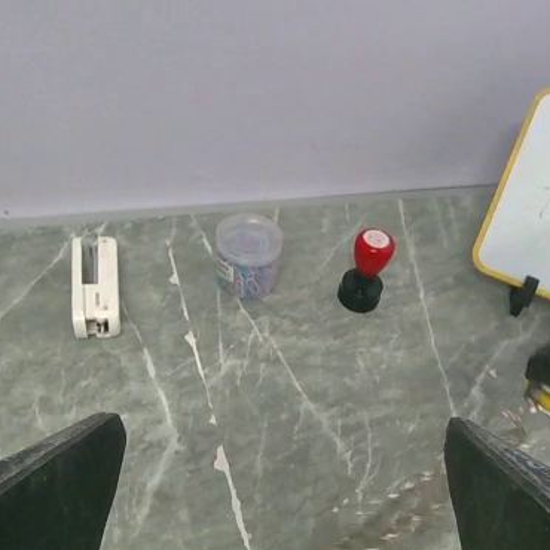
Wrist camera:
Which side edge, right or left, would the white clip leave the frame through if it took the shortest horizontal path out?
left
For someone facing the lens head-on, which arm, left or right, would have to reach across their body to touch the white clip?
left
